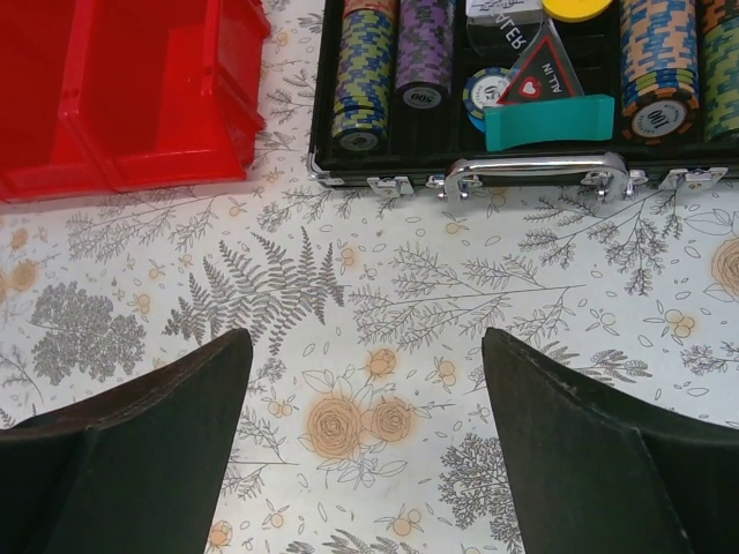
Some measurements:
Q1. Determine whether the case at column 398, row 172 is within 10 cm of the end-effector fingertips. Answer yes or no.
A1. no

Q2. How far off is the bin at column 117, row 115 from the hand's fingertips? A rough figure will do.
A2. 33 cm

